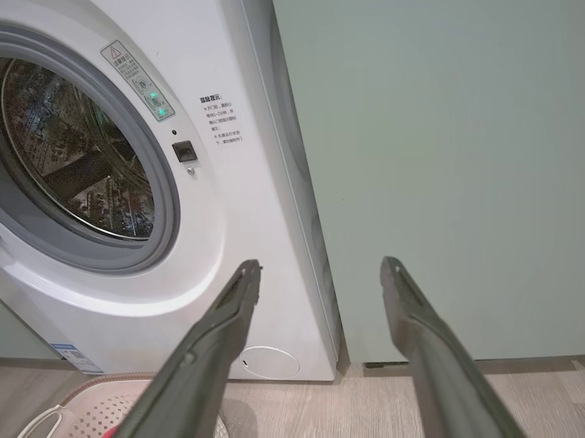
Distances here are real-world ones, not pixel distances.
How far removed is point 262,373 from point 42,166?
0.600 m

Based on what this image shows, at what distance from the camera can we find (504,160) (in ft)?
0.913

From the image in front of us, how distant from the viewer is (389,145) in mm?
290

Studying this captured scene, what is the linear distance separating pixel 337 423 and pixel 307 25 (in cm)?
58.9

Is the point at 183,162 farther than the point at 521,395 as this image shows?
No

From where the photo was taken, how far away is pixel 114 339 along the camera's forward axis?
23.18 inches

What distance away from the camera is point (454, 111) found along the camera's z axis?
0.262m

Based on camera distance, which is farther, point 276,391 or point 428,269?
point 276,391

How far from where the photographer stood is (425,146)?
0.285 m

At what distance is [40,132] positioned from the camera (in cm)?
61.2

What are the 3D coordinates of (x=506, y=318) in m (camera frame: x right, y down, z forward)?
(0.305, 0.143, 0.394)

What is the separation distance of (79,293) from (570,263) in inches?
29.56

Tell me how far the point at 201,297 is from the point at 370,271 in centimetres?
25.7

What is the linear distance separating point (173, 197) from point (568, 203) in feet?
1.515

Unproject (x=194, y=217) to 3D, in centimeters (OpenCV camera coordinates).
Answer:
(-12.8, -0.1, 40.5)

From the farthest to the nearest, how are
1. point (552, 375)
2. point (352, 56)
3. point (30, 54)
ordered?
1. point (552, 375)
2. point (30, 54)
3. point (352, 56)

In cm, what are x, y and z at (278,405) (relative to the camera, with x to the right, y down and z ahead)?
(-2.5, 35.7, 56.4)

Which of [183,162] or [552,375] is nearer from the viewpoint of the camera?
[183,162]

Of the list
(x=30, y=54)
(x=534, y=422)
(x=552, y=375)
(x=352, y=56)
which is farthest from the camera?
(x=552, y=375)

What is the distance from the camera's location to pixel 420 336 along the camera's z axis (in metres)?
0.073

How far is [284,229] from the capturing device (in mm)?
366

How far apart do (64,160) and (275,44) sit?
61.6cm

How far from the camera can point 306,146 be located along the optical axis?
1.004 feet
